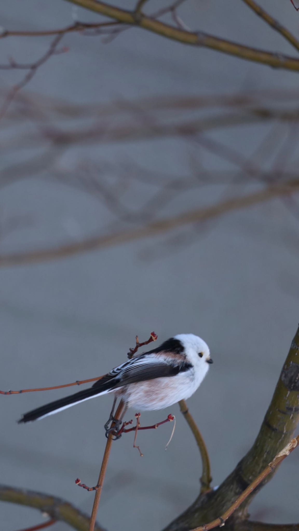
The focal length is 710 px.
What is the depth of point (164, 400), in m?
0.459
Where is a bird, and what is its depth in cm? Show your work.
Position in the image: (144, 379)
Opposite edges: (18, 423), (210, 356)
Size in pixels = sqrt((210 - 18)^2 + (423 - 356)^2) = 203 px
Actual size: about 13.3 cm
Depth = focal length * actual size / size in pixels = 710 * 13.3 / 203 = 46.5 cm
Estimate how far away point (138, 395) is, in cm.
46.2
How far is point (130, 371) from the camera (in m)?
0.468
